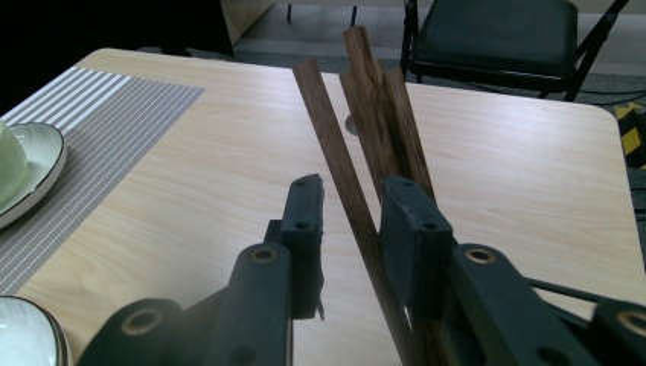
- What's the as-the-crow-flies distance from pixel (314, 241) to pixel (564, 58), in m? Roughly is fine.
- Approximately 0.95 metres.
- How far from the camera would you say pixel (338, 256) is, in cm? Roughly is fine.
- Approximately 29 centimetres.
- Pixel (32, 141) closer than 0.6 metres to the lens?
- Yes.
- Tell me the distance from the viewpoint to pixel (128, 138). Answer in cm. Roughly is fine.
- Approximately 43 centimetres.
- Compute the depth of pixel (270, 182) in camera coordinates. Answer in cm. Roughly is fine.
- Approximately 35 centimetres.
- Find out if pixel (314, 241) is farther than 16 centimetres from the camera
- No.
